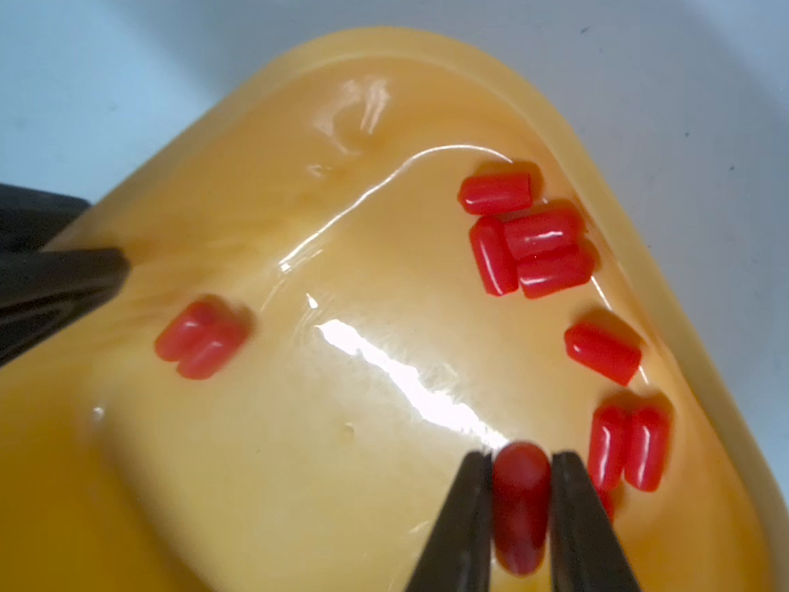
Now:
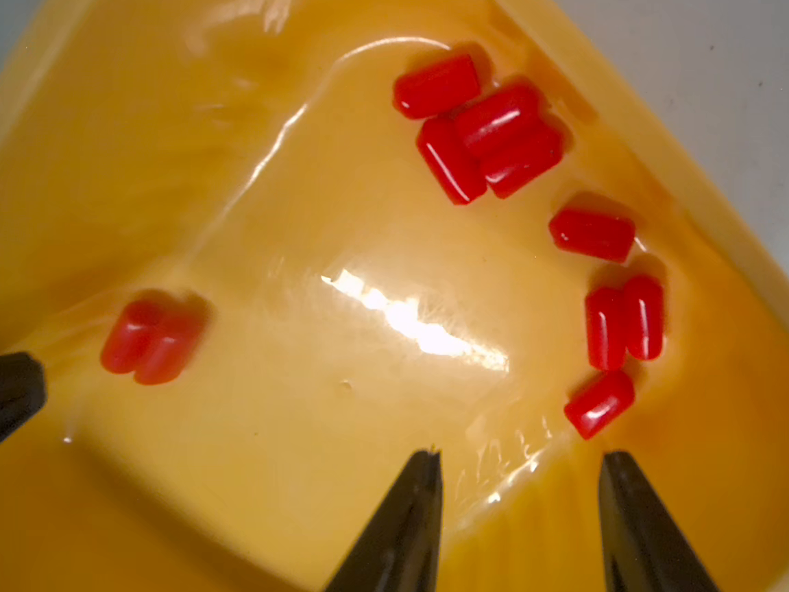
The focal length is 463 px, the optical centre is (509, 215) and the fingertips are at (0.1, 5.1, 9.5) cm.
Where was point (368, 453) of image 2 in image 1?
[351, 503]
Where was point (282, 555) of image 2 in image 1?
[245, 582]
